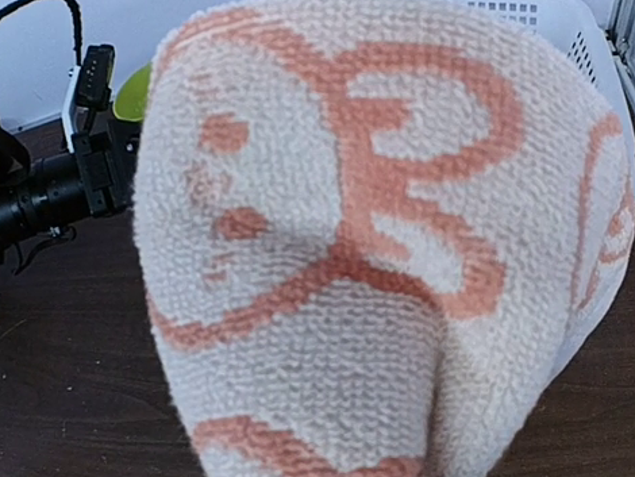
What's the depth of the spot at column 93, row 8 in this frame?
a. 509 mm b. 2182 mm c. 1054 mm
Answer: a
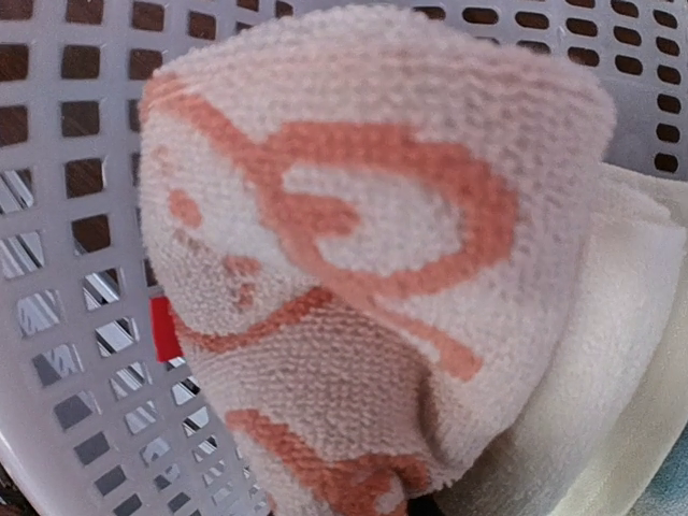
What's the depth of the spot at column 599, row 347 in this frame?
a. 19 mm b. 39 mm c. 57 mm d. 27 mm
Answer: c
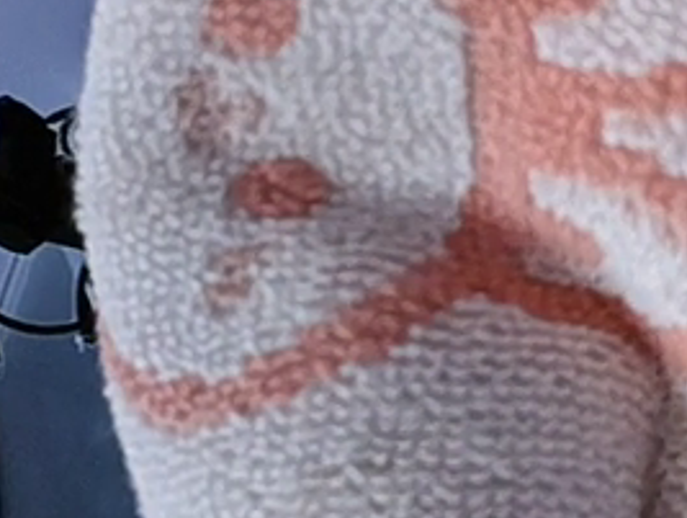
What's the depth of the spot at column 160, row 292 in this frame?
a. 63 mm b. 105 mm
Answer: a
